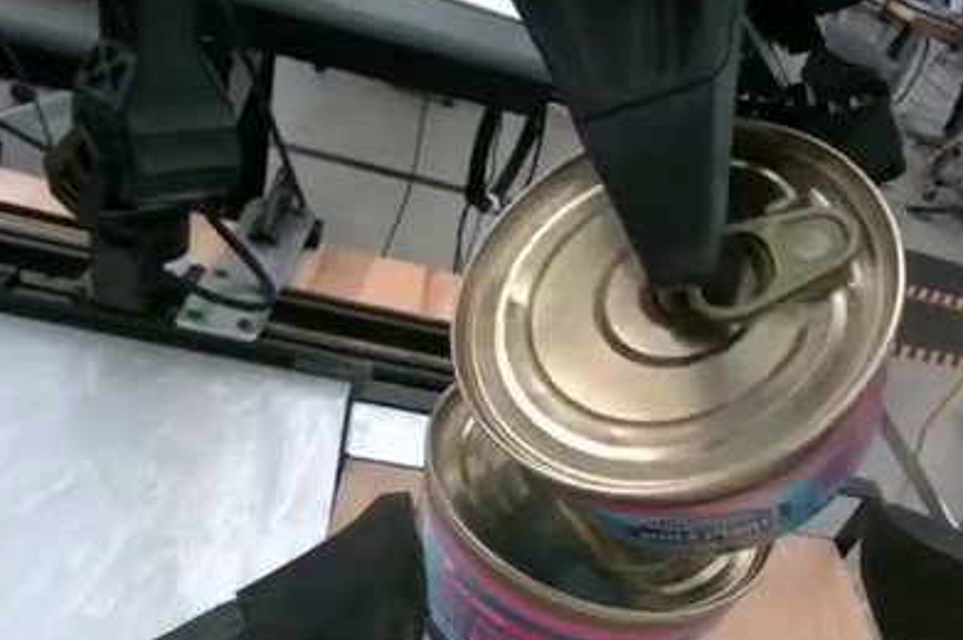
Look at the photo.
Relative to where the gripper currently aims, the salmon can located at <683, 412> lies 0.6 centimeters right and 0.5 centimeters up.
In the gripper's forward direction, the gap from the tips to the salmon can located at <683, 412> measures 3.1 centimeters.
